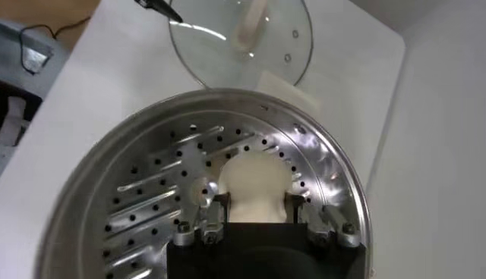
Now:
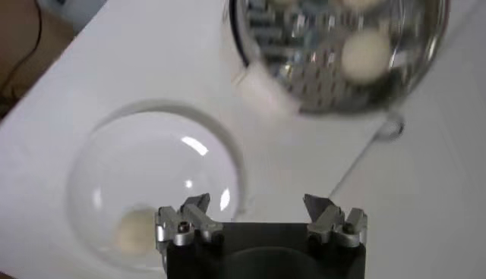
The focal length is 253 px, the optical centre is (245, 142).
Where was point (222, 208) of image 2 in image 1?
out of view
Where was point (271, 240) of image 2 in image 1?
on the gripper
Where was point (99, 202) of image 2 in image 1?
out of view
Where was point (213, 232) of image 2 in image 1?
on the gripper
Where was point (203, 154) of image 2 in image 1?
out of view
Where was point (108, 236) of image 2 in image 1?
out of view
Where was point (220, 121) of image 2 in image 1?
out of view
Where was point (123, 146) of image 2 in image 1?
out of view
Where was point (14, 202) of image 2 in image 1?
out of view
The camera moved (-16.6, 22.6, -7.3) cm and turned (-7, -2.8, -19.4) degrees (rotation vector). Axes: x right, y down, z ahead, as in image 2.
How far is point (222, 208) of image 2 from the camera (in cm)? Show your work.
Same point in image 1: out of view, so can't triangulate
Depth ≈ 51.8 cm
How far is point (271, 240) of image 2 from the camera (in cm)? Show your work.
Same point in image 1: it moves with the camera, so can't triangulate
Depth ≈ 14.8 cm
